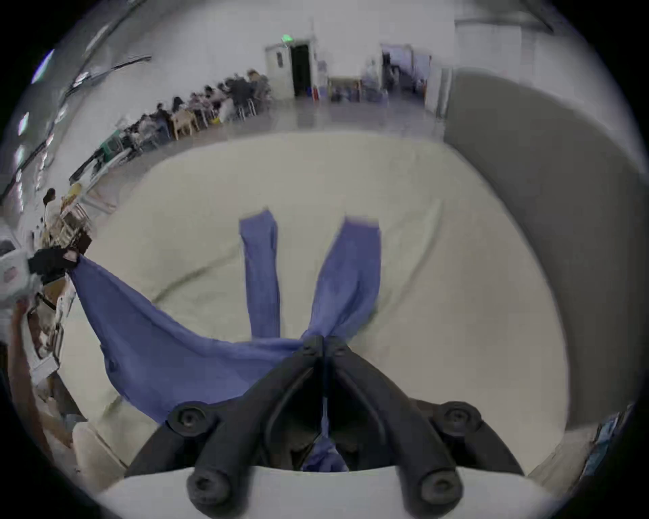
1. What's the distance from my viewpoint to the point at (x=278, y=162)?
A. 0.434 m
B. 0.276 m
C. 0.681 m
C.
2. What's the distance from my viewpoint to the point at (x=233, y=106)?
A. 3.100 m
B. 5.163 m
A.
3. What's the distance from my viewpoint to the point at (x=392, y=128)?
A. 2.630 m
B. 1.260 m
A.
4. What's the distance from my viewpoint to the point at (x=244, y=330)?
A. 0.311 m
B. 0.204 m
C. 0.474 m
A.
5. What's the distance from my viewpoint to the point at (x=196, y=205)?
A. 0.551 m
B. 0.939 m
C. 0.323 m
A.
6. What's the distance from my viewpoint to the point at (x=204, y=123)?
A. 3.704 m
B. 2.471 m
A.
